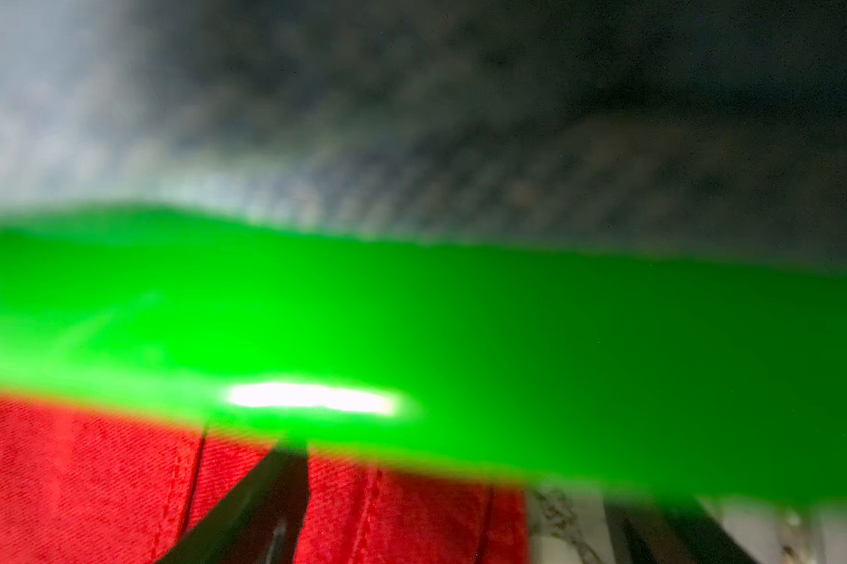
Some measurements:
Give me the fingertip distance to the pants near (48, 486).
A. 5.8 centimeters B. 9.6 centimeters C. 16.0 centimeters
C. 16.0 centimeters

